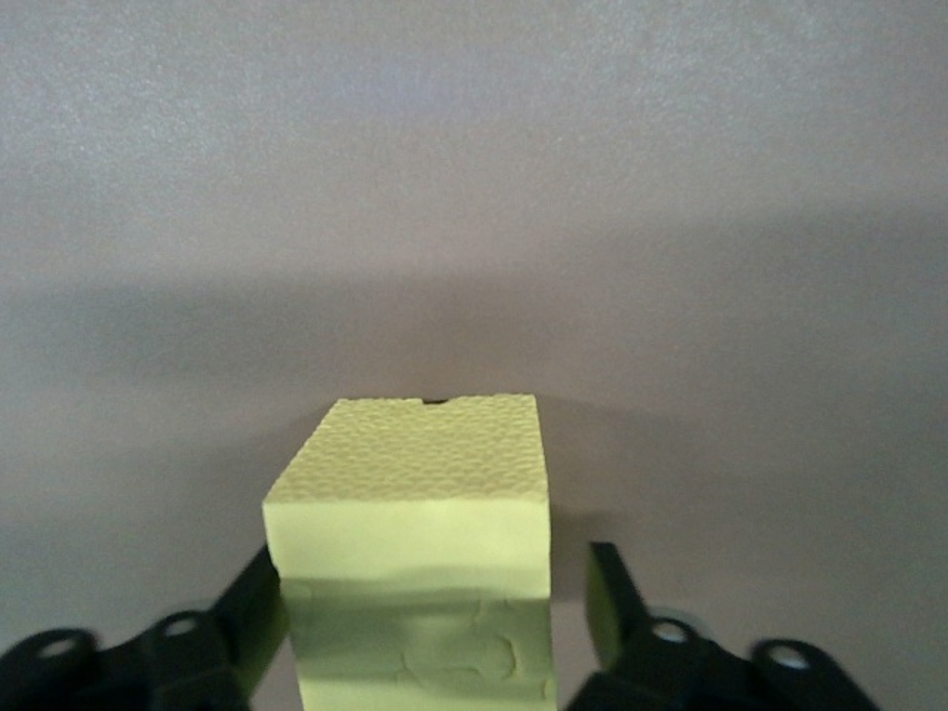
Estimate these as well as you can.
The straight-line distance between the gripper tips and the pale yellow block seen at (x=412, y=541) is 55 mm.
